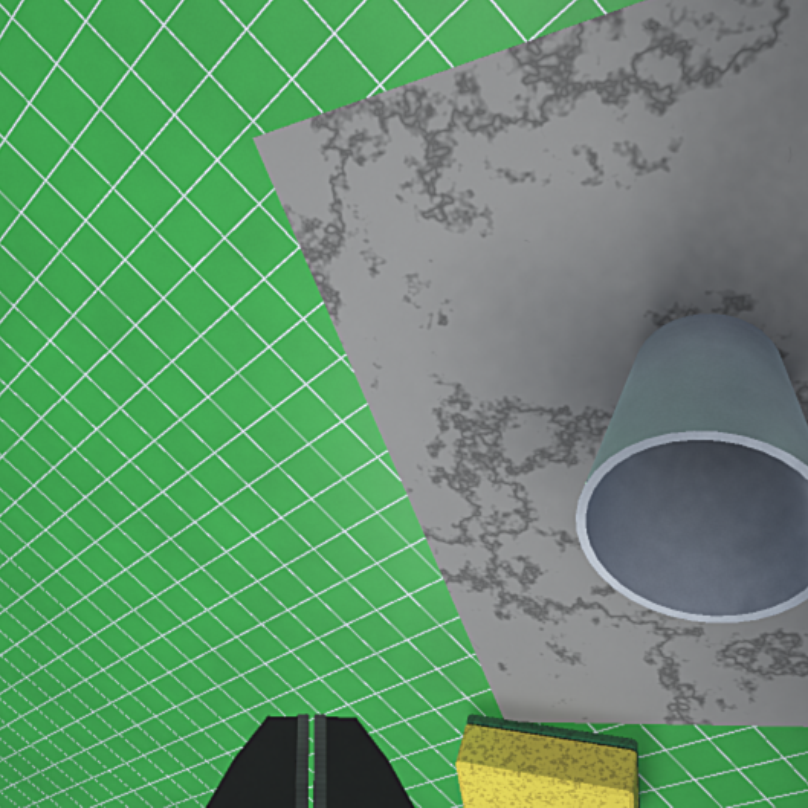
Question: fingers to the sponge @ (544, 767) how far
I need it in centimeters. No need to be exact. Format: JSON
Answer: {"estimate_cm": 37}

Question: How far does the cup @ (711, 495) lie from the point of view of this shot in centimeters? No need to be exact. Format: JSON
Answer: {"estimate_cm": 34}

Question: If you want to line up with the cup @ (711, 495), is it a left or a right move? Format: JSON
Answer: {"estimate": "right"}

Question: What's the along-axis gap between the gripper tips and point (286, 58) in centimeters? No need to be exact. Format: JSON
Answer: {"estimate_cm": 25}

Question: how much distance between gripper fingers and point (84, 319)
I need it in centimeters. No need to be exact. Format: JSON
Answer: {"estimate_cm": 33}

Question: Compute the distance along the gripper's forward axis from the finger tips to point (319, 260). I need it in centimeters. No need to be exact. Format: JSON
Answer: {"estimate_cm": 26}

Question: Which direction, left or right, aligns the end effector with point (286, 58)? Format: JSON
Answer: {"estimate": "left"}

